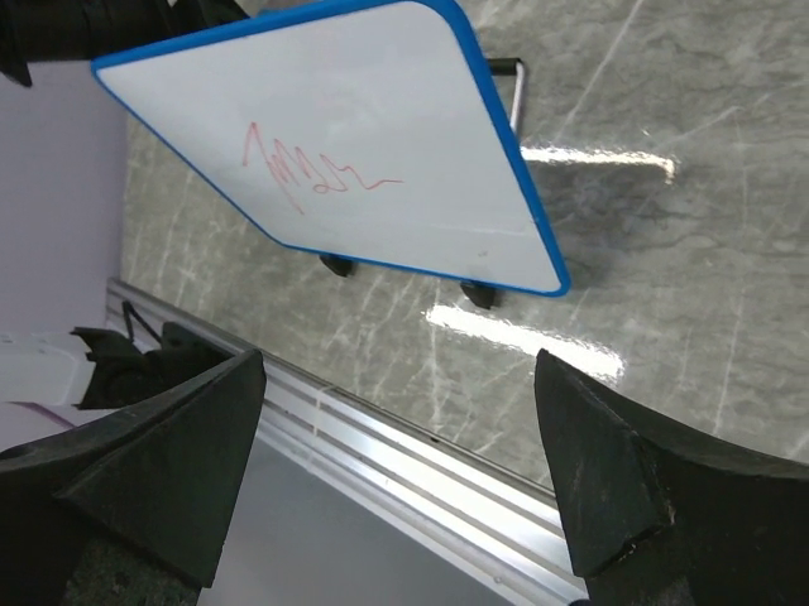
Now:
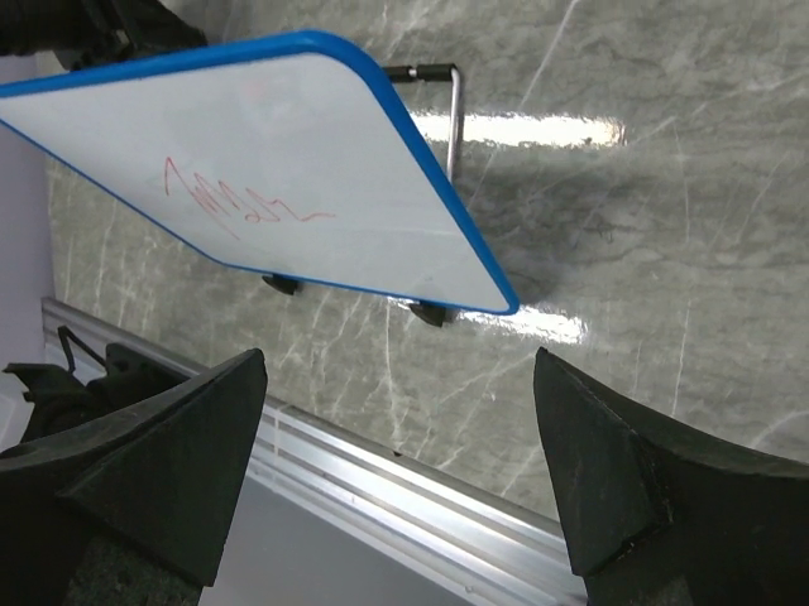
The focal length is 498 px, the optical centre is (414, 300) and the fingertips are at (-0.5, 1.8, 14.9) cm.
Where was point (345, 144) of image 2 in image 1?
[424, 99]
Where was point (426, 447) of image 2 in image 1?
[465, 431]
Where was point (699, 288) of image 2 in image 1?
[754, 275]
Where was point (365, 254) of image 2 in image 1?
[424, 231]
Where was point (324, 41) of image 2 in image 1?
out of view
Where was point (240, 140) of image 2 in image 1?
[325, 100]
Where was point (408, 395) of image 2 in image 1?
[451, 378]
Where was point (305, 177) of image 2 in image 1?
[379, 138]
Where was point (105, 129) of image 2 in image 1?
[202, 95]
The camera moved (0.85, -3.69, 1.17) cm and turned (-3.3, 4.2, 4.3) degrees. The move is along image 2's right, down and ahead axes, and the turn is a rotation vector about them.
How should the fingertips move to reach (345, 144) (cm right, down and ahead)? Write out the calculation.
In image 1: (424, 99)
Lens distortion: small
Without the rotation = (424, 99) rotated by (3.3, -4.2, -4.3) degrees = (371, 66)
Disparity in y = 66 − 144 = -78 px
Pixels from centre = 66 − 300 = -234 px
Depth = (focal length × move down − pixels from centre × move ahead) / disparity = (498 × (-3.69) − (-234) × 1.17) / (-78) = (-1837.62 − (-273.78)) / (-78) = -1563.84 / (-78) = 20.0 cm
Right of the camera = (x − centre x) × depth / focal length = (345 − 414) × 20.0 / 498 = -2.8 cm
Down from the camera = (y − centre y) × depth / focal length = (144 − 300) × 20.0 / 498 = -6.3 cm
Offset = (right, down, depth) − fingertips = (-2.8, -6.3, 20.0) − (-0.5, 1.8, 14.9) = (-2.3, -8.1, 5.1) cm
Is that point where the fingertips would close? no
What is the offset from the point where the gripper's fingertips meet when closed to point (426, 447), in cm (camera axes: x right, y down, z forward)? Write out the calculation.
In image 1: (465, 431)
Lens distortion: small
Without the rotation = (465, 431) rotated by (3.3, -4.2, -4.3) degrees = (436, 397)
Disparity in y = 397 − 447 = -50 px
Pixels from centre = 397 − 300 = 97 px
Depth = (focal length × move down − pixels from centre × move ahead) / disparity = (498 × (-3.69) − 97 × 1.17) / (-50) = (-1837.62 − 113.49) / (-50) = -1951.11 / (-50) = 39.0 cm
Right of the camera = (x − centre x) × depth / focal length = (426 − 414) × 39.0 / 498 = 0.9 cm
Down from the camera = (y − centre y) × depth / focal length = (447 − 300) × 39.0 / 498 = 11.5 cm
Offset = (right, down, depth) − fingertips = (0.9, 11.5, 39.0) − (-0.5, 1.8, 14.9) = (1.4, 9.7, 24.1) cm
Is that point where the fingertips would close? no
